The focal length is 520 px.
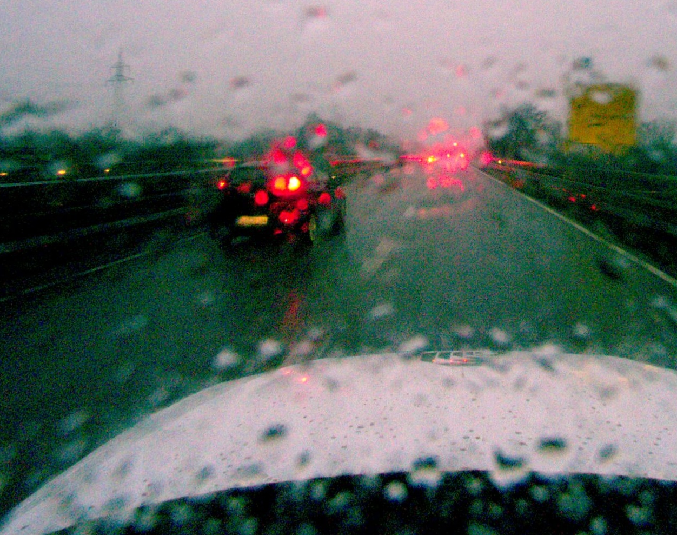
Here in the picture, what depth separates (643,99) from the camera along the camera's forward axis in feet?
53.0

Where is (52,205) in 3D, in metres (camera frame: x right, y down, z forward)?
(-4.44, -1.08, 9.62)

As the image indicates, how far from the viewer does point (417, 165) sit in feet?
202

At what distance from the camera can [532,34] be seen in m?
16.7

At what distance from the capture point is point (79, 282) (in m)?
7.33

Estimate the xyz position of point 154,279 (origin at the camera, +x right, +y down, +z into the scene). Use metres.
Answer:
(-2.24, 0.09, 7.56)

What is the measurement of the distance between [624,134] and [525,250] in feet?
40.1

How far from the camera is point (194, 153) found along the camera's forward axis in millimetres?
7554

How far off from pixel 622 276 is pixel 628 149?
43.9 feet

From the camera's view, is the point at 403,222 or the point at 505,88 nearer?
the point at 403,222

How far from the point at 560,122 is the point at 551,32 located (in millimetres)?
3265

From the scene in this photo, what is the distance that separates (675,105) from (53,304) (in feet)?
58.8

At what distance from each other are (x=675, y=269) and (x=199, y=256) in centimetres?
627

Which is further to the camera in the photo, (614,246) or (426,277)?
(614,246)

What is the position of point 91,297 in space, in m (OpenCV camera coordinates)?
(-2.55, 0.24, 6.57)

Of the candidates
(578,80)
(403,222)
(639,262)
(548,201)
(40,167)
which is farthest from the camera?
(40,167)

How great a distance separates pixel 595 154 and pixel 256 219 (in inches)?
559

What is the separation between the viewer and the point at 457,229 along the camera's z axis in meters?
10.3

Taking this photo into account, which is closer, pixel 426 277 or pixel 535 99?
pixel 426 277

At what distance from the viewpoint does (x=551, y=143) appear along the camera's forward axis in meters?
17.6

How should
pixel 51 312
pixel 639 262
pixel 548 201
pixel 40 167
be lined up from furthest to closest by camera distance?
pixel 40 167 > pixel 548 201 > pixel 639 262 > pixel 51 312

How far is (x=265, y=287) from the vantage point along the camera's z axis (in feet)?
21.3

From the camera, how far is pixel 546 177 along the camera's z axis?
1782cm
